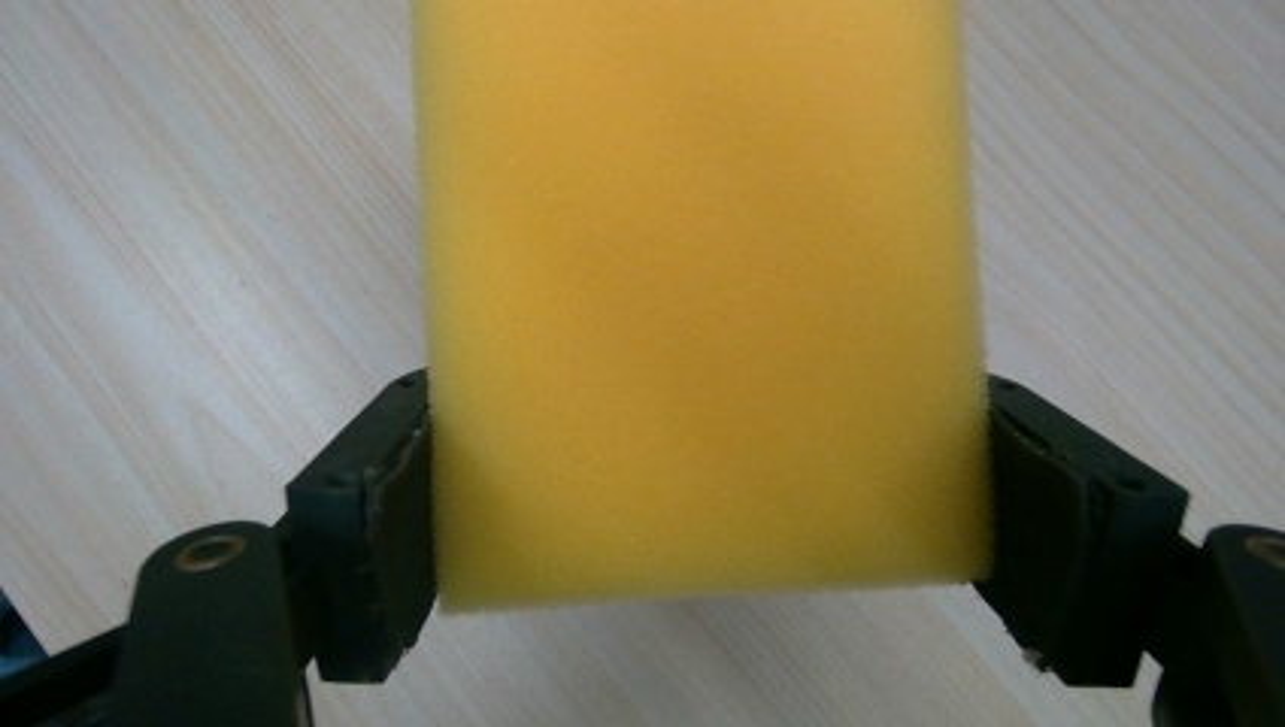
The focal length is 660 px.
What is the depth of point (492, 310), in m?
0.079
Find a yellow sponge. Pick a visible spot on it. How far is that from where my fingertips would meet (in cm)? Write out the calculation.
Where the fingertips would meet: pixel (693, 401), depth ~ 11.2 cm
Yellow sponge: pixel (707, 395), depth ~ 7.9 cm
Ahead = object depth - fingertip depth = 7.9 - 11.2 = -3.3 cm
Right of the fingertips ~ -0.1 cm
Down from the fingertips ~ -0.3 cm
Straight-line distance = sqrt(ahead**2 + right**2 + down**2) = sqrt((-3.3)**2 + (-0.1)**2 + (-0.3)**2) = 3.3 cm
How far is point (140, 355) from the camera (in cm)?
18.6
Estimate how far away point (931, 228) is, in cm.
7.9
